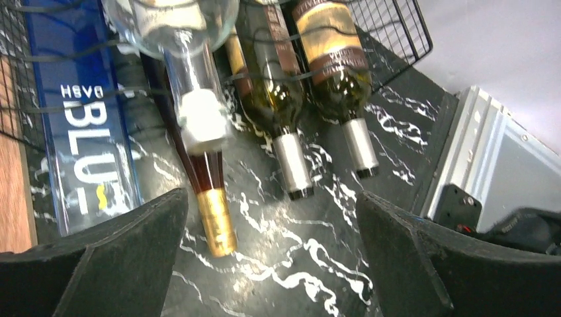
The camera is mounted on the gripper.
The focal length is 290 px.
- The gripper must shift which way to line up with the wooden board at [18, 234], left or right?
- I'm going with left.
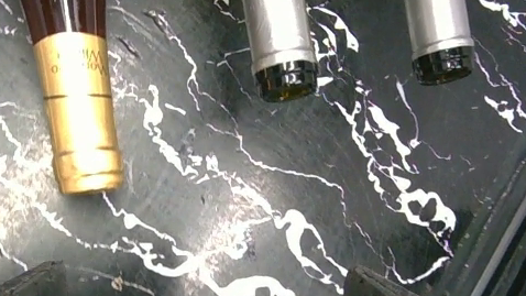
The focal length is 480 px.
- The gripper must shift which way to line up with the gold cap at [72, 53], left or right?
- I'm going with left.
